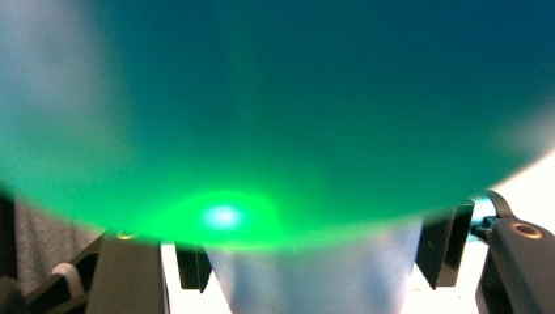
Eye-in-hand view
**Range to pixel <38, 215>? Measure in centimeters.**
27.0 centimeters

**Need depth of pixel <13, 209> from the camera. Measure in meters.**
0.262 meters

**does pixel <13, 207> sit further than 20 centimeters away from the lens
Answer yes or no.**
Yes

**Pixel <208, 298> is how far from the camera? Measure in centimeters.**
14.4 centimeters

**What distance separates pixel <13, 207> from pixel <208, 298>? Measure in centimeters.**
24.4 centimeters

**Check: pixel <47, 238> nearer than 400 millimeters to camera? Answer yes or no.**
Yes

